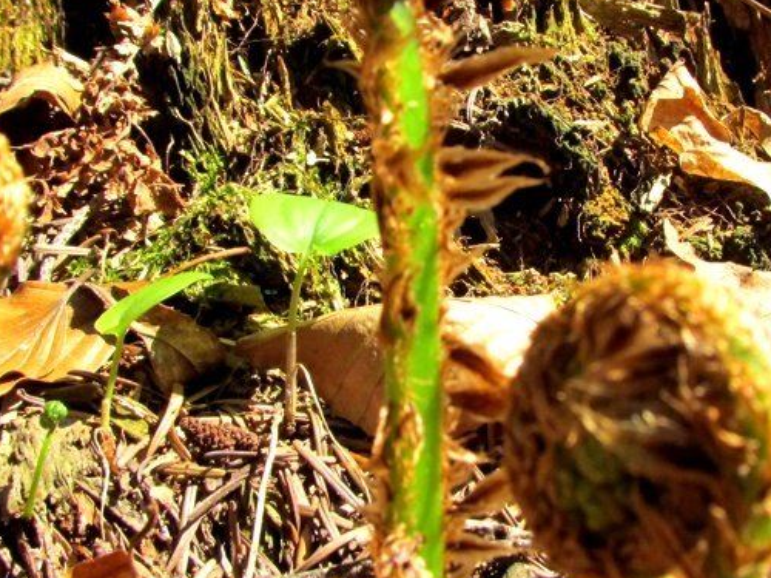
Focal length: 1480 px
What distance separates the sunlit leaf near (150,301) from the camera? Approx. 21.6 cm
